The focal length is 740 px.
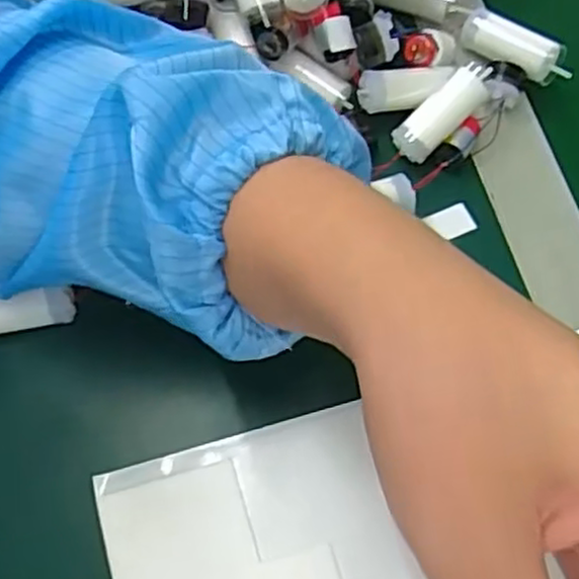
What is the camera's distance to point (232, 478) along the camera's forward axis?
0.314 m

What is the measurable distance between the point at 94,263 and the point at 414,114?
0.599 feet

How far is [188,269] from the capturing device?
220 mm

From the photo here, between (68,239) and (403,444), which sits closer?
(403,444)

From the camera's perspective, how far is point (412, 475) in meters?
0.175

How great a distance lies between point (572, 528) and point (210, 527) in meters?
0.178

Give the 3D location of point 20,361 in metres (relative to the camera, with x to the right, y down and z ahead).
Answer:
(-0.123, 0.033, 0.337)

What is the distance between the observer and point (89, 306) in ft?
1.120

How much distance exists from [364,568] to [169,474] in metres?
0.092

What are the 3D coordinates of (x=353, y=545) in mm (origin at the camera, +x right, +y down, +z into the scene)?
(27, 107, 306)

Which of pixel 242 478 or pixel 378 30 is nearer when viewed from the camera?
pixel 242 478

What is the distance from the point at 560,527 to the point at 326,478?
6.12 inches

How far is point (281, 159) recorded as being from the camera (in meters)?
0.221

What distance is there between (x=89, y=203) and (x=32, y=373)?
0.128 meters

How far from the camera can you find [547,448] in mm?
167

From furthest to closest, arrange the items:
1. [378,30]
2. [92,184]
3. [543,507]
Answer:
[378,30] → [92,184] → [543,507]

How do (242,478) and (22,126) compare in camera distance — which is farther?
(242,478)

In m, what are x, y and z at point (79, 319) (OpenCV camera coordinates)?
(-0.097, 0.014, 0.340)

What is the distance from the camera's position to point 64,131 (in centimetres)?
24.6

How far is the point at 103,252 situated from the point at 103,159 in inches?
1.48

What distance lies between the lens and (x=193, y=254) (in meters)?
0.218

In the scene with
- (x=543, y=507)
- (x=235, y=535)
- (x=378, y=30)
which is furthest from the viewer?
(x=378, y=30)

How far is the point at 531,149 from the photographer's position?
1.251 feet
